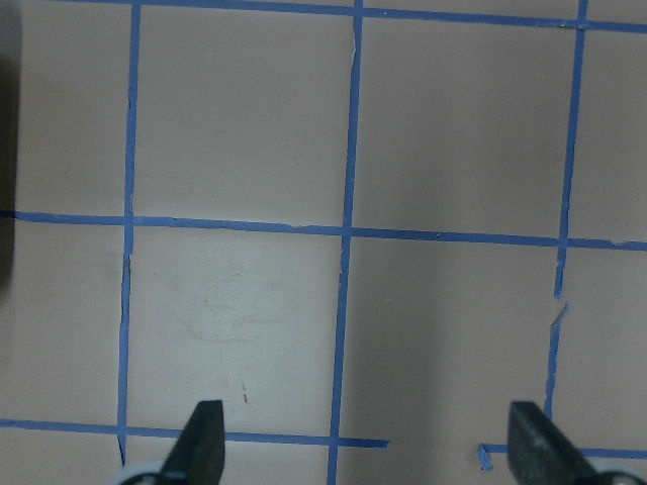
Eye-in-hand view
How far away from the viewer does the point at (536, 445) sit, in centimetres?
approx. 12.6 centimetres
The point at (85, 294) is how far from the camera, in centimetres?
approx. 51.7 centimetres
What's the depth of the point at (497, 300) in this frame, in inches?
approx. 20.6 inches
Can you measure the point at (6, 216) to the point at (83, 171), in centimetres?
approx. 9.9 centimetres
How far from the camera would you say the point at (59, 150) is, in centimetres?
approx. 50.8 centimetres
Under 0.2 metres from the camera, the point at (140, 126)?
no
